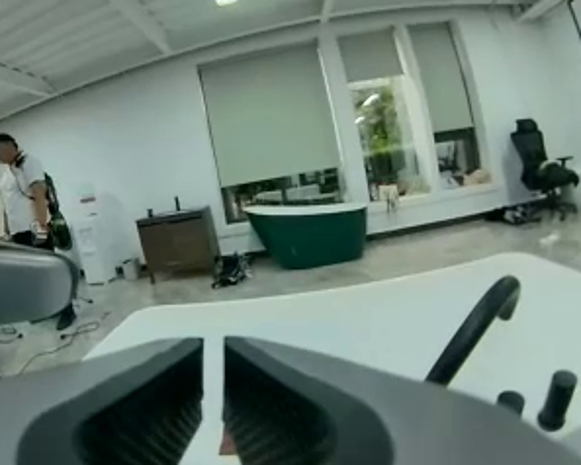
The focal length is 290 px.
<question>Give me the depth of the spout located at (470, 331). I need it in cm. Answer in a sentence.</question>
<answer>The range from the camera to the spout located at (470, 331) is 26.8 centimetres.</answer>
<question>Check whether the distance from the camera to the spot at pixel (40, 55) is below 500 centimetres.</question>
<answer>Yes</answer>
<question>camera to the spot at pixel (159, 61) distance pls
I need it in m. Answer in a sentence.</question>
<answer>Along the camera's viewing axis, the spot at pixel (159, 61) is 3.086 metres out.</answer>
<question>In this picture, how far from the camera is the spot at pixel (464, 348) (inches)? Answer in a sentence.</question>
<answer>The z-distance from the camera to the spot at pixel (464, 348) is 10.4 inches.</answer>
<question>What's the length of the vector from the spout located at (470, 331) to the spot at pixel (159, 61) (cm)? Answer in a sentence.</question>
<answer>A string stretched from the spout located at (470, 331) to the spot at pixel (159, 61) would measure 401.9 centimetres.</answer>
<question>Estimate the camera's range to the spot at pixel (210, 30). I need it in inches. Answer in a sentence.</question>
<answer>The spot at pixel (210, 30) has a depth from the camera of 112.7 inches.</answer>
